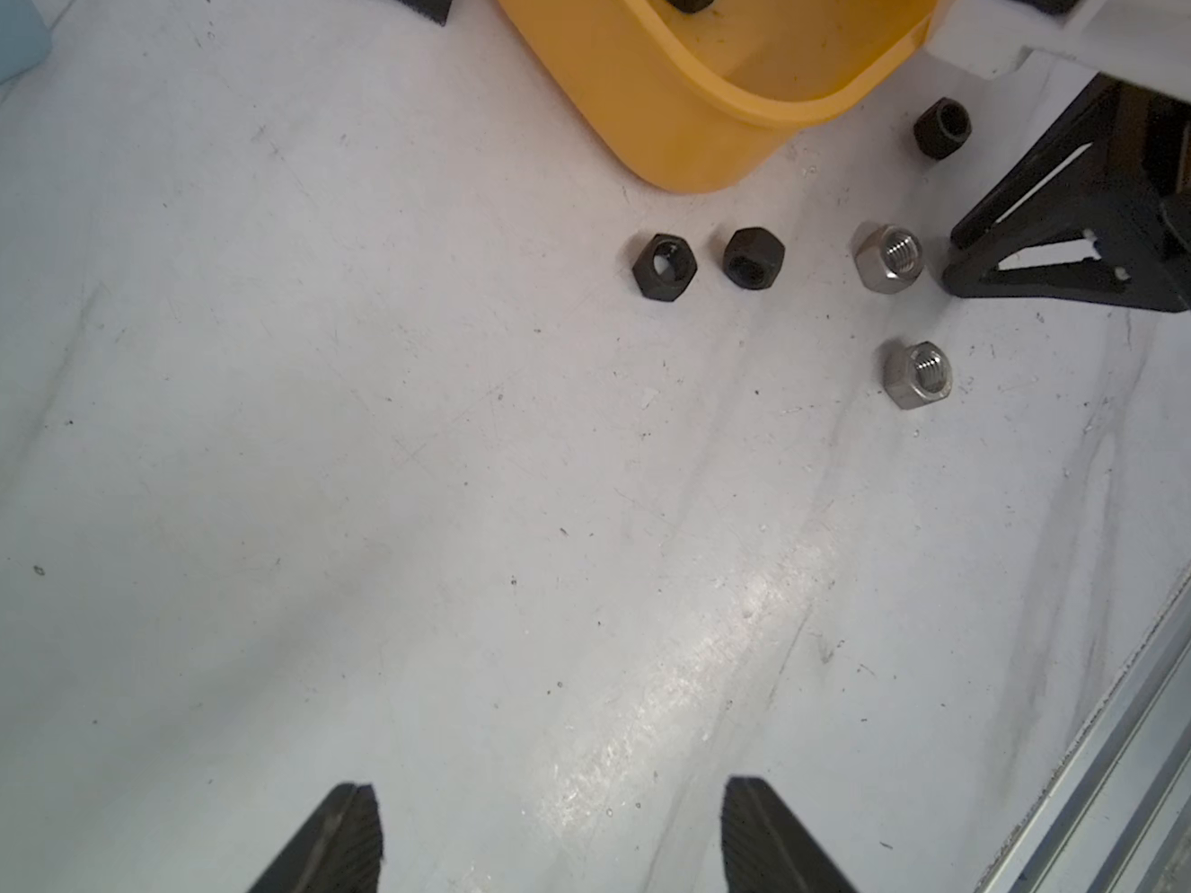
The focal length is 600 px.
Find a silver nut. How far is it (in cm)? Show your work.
Pixel: (914, 371)
Opposite edges: (884, 386), (949, 365)
Apparent size = sqrt((949 - 884)^2 + (386 - 365)^2) = 68 px
Physical size: about 3.0 cm
Depth = focal length * physical size / apparent size = 600 * 3.0 / 68 = 26.5 cm
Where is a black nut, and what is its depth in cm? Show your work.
Pixel: (663, 269)
Opposite edges: (645, 296), (685, 240)
Apparent size = sqrt((685 - 645)^2 + (296 - 240)^2) = 69 px
Physical size: about 2.5 cm
Depth = focal length * physical size / apparent size = 600 * 2.5 / 69 = 21.7 cm
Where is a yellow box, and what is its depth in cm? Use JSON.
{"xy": [693, 90], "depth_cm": 17.7}
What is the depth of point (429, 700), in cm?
19.7
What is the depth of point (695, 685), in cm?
22.1
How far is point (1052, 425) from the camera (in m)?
0.28
